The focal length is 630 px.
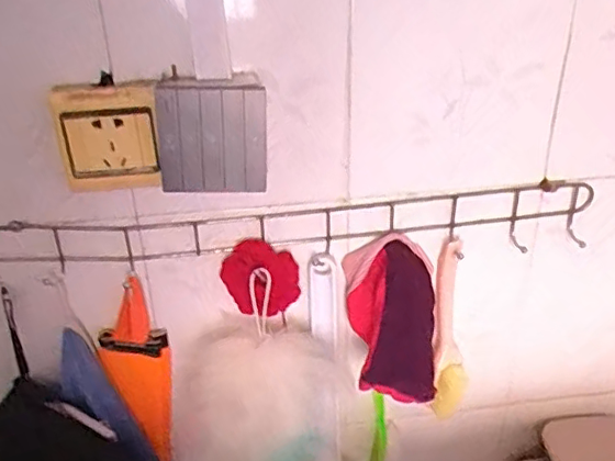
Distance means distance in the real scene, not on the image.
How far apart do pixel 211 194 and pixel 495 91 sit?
0.26m

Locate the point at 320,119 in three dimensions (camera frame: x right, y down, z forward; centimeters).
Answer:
(1.1, -9.4, 52.8)

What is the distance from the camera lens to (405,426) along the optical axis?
2.439 feet

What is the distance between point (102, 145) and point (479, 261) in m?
0.38

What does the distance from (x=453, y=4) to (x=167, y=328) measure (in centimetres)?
39.9

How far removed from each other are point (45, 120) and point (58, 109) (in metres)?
0.03

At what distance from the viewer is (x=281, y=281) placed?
599 millimetres

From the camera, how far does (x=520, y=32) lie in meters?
0.53

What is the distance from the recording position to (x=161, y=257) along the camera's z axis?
1.888ft

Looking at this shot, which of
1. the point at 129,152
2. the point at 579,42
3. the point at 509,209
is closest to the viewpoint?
the point at 129,152

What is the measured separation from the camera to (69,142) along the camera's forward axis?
496 millimetres

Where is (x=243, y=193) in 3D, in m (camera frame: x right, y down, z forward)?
(-0.054, -0.031, 0.523)

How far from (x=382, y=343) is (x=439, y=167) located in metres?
0.18

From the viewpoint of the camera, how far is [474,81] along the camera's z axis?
53.9 cm

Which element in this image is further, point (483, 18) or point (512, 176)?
point (512, 176)

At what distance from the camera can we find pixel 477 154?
1.885 ft

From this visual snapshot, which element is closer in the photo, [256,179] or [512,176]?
[256,179]

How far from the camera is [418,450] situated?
2.522ft

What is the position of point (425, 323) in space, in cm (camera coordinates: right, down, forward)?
(11.8, 9.3, 62.4)

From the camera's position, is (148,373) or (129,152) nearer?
(129,152)

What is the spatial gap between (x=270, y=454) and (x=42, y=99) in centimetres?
37.1

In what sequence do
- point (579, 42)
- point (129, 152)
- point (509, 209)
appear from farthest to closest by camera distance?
point (509, 209), point (579, 42), point (129, 152)

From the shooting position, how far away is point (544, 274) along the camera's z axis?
0.67 metres
